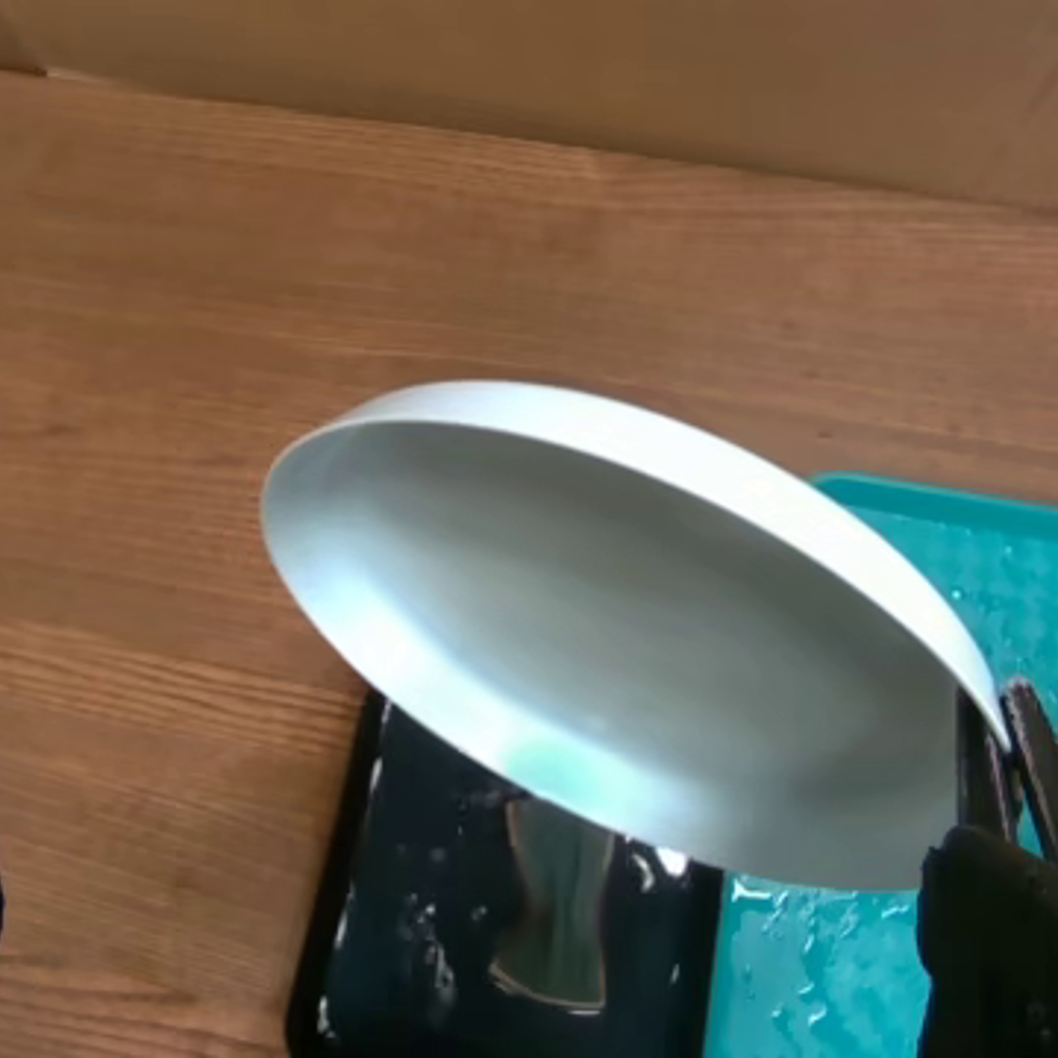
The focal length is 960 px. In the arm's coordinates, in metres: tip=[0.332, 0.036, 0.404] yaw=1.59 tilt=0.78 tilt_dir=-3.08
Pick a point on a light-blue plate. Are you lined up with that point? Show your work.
Light-blue plate: pixel (621, 648)
Spot straight below the gripper: (489, 857)
Gap right in the picture ≈ 0.038 m
Gap up in the picture ≈ 0.056 m
Picture right, in the arm's axes = (cos(yaw), sin(yaw)) = (cos(1.59), sin(1.59)) = (-0.019, 1.000)
Picture up, in the arm's axes = (-sin(yaw), cos(yaw)) = (-1.000, -0.019)
Move = gap right × picture right + gap up × picture up = 0.038 × (-0.019, 1.000) + 0.056 × (-1.000, -0.019) = (-0.057, 0.037) m
Goal = tip + move = (0.332, 0.036) + (-0.057, 0.037) = (0.275, 0.073) m
Length of the move = √((-0.057)² + 0.037²) = 0.068 m
Lined up (within 0.02 m)? 0.068 ≥ 0.02, so no
